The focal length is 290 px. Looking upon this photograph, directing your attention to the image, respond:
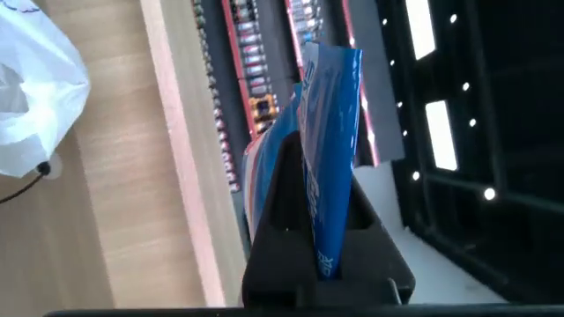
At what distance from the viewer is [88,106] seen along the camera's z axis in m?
0.442

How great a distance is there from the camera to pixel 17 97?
313mm
